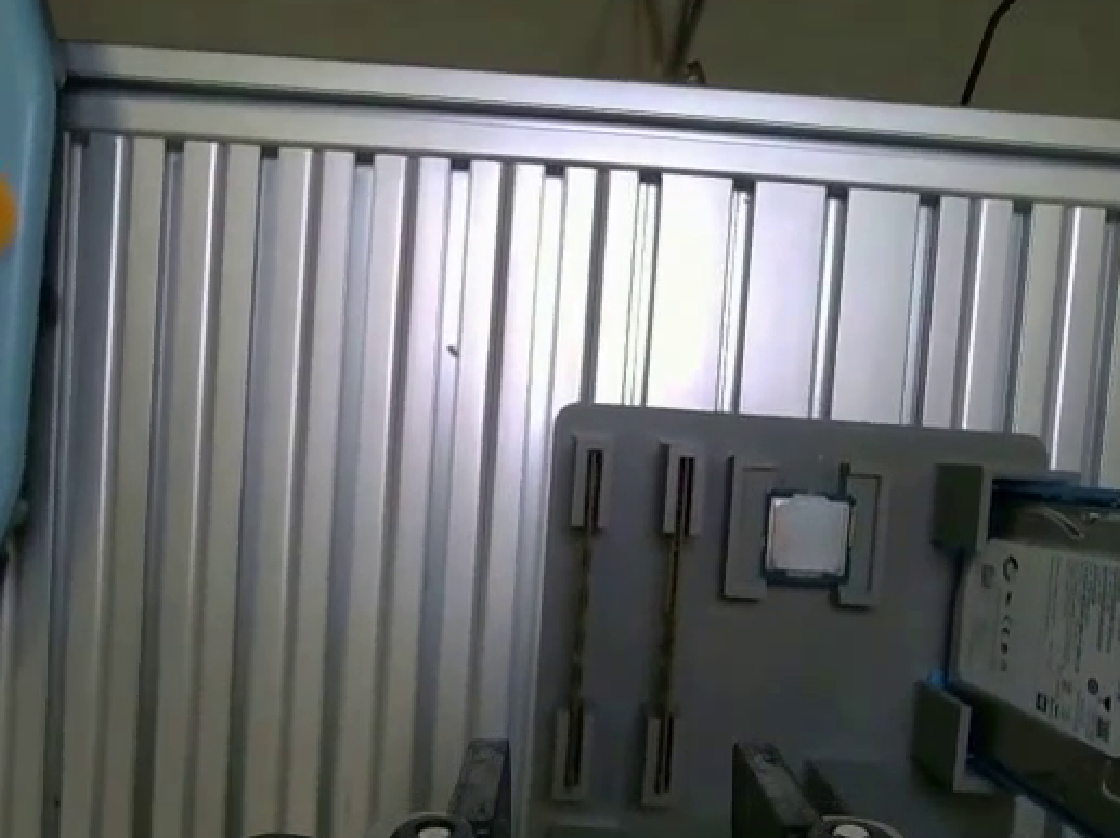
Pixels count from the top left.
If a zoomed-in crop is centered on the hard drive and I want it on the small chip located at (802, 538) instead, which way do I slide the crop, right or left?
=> Left.
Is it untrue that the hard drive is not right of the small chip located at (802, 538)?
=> Yes.
